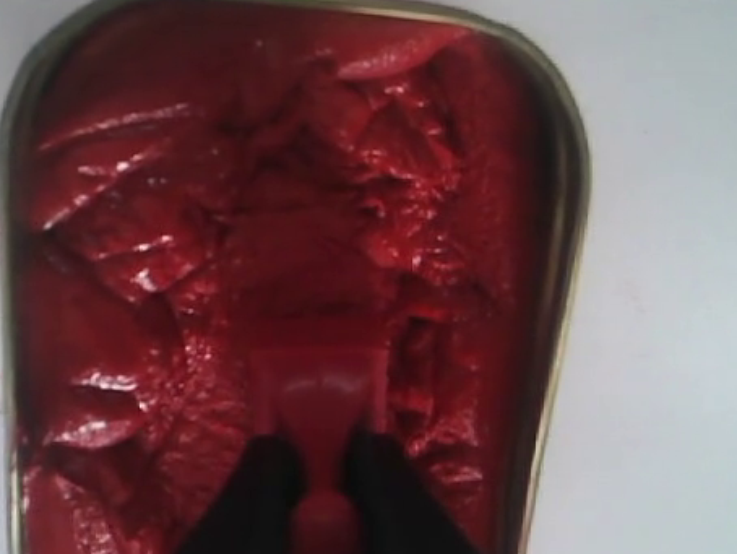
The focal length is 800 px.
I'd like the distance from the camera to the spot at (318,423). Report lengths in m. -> It's about 0.104 meters away.
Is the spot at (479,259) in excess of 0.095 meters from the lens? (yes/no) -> yes
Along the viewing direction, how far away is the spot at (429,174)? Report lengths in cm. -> The spot at (429,174) sits about 12.7 centimeters away.
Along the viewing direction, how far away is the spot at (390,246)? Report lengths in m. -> Estimated at 0.127 meters.
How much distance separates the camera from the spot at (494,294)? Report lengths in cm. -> About 13.5 centimeters from the camera.
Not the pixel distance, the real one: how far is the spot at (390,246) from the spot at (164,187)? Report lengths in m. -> ~0.036 meters
